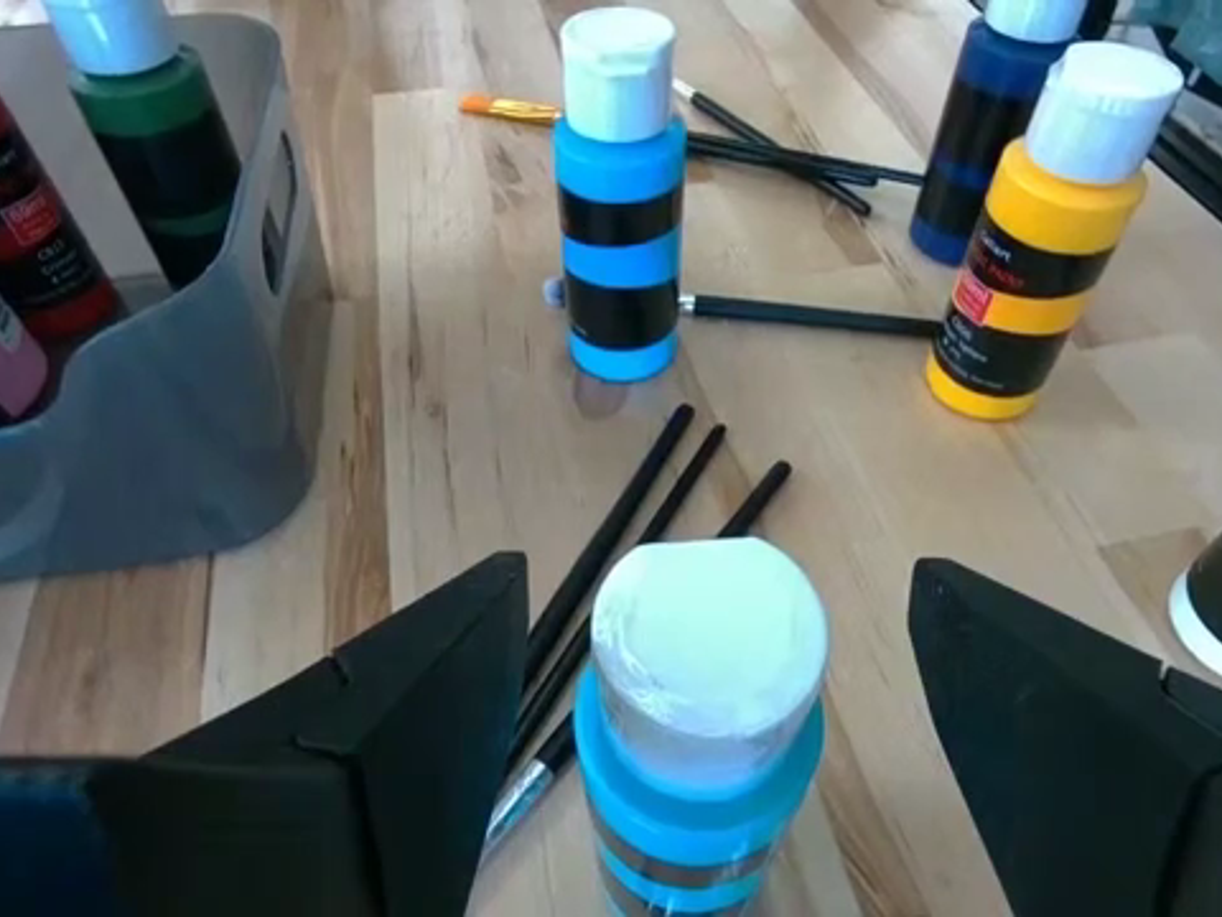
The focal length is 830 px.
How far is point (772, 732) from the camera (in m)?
0.087
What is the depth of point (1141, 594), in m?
0.206
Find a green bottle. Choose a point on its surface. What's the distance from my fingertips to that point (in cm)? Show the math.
Where the fingertips would meet: at (728, 609), depth ≈ 11.0 cm
Green bottle: at (141, 85), depth ≈ 21.1 cm
Ahead = object depth − fingertip depth = 21.1 − 11.0 = 10.1 cm
Right of the fingertips ≈ -14.2 cm
Down from the fingertips ≈ -11.7 cm
Total distance = √(ahead² + right² + down²) = √(10.1² + (-14.2)² + (-11.7)²) = 21.0 cm
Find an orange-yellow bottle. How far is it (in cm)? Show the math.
Location: (1067, 182)
Edge pixels: (955, 410), (1135, 50)
Size in the image = √((1135 − 955)² + (410 − 50)²) = 402 px
Actual size ≈ 9.9 cm
Depth = focal length × actual size / size in the image = 830 × 9.9 / 402 = 20.4 cm
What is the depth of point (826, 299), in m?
0.279
